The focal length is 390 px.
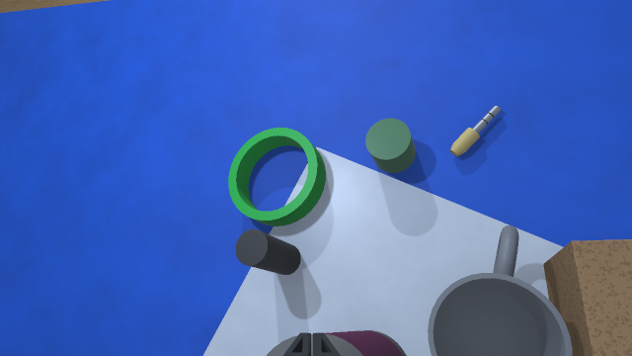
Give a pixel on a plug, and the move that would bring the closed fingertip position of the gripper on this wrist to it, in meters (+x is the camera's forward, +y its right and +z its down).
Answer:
[472, 133], offset (0.216, 0.133, -0.086)

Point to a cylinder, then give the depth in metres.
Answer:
(267, 252), 0.299 metres

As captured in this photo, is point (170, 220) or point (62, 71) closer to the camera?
point (170, 220)

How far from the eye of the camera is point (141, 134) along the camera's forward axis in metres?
0.488

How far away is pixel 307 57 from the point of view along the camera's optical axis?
435 millimetres

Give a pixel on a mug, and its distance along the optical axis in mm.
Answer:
(497, 313), 286 mm

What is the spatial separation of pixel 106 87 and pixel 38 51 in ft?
0.662

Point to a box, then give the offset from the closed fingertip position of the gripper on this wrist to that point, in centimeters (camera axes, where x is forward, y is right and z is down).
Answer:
(593,295), offset (8.3, 14.0, 1.0)

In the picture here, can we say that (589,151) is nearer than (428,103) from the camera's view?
Yes

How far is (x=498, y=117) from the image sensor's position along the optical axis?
13.34 inches

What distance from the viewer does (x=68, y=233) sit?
47.6 cm

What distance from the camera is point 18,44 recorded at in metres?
0.667

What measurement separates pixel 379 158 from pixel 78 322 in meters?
0.370

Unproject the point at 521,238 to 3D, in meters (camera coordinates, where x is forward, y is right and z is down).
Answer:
(0.300, 0.158, 0.047)

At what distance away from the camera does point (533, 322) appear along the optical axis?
0.277m

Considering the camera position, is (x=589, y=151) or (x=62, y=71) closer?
(x=589, y=151)

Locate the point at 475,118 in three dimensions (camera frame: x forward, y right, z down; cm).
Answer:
(34.6, 14.1, -5.3)

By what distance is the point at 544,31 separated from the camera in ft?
1.147

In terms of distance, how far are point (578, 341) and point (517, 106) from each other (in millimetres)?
196

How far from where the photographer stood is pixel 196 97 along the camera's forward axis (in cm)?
47.6

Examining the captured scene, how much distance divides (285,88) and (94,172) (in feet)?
0.890
